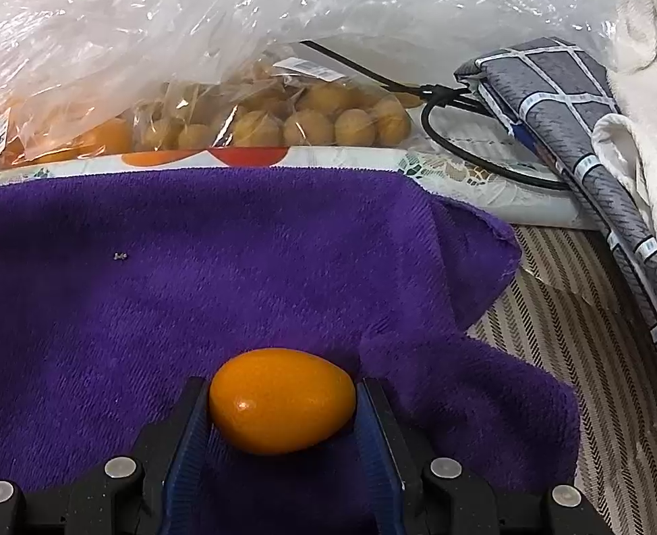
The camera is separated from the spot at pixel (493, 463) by 8.9 cm.
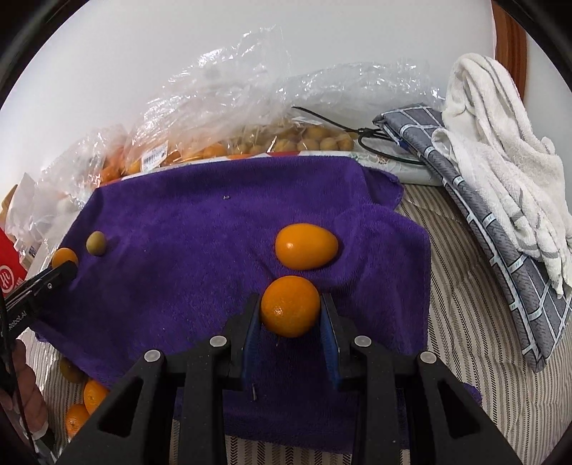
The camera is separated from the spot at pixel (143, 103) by 26.3 cm.
